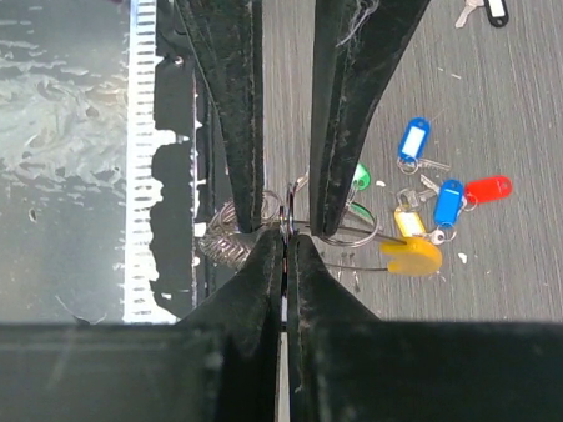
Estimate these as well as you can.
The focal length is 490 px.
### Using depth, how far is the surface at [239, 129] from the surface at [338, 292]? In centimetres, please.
About 4.1 cm.

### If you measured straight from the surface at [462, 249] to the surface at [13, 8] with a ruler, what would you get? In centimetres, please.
About 52.9 cm.

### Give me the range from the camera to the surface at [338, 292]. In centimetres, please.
About 9.5 cm.

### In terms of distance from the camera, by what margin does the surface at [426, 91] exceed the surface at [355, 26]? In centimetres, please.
About 39.8 cm.

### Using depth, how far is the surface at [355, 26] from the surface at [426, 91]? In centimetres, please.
About 42.9 cm.

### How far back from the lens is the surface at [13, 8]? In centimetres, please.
About 51.5 cm.

